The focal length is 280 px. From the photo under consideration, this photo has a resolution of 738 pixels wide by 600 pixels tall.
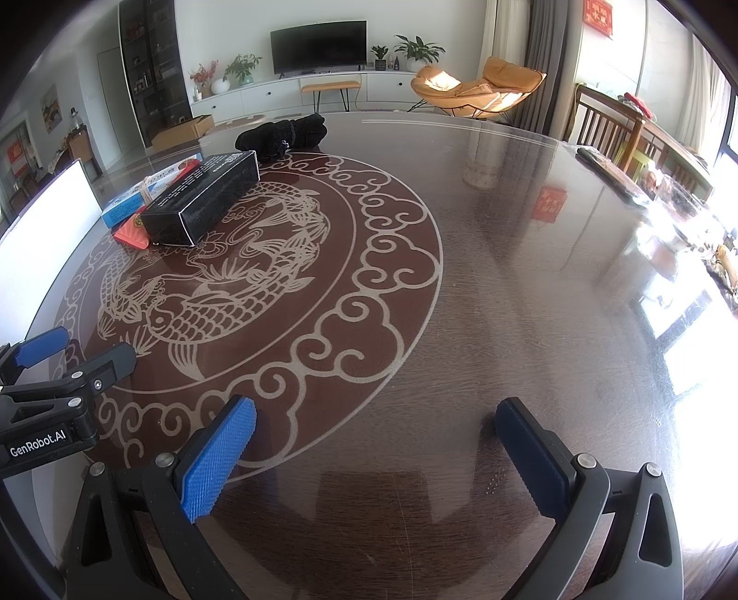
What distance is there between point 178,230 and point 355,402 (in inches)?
6.57

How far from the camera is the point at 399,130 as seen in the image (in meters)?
0.31

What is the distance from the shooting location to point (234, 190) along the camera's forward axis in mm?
190

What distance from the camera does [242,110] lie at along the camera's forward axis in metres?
1.97

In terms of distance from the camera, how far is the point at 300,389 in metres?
0.11

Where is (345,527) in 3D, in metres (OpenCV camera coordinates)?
(-0.010, 0.076, 0.081)

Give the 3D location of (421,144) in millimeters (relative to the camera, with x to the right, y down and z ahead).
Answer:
(54, -194, 276)

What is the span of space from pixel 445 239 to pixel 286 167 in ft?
0.58

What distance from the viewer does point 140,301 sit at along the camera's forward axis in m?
0.14

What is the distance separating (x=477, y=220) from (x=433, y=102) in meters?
1.70

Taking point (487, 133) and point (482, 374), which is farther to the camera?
point (487, 133)

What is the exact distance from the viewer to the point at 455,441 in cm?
10.1

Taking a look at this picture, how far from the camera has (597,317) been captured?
136 millimetres

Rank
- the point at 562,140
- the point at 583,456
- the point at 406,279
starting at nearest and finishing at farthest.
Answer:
the point at 583,456 → the point at 406,279 → the point at 562,140

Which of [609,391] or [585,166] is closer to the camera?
[609,391]

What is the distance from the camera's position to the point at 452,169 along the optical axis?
23.8 cm

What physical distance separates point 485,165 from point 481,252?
15.3 centimetres

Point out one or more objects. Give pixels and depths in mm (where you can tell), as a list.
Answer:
- black box (202, 203): 164 mm
- red packet (131, 233)
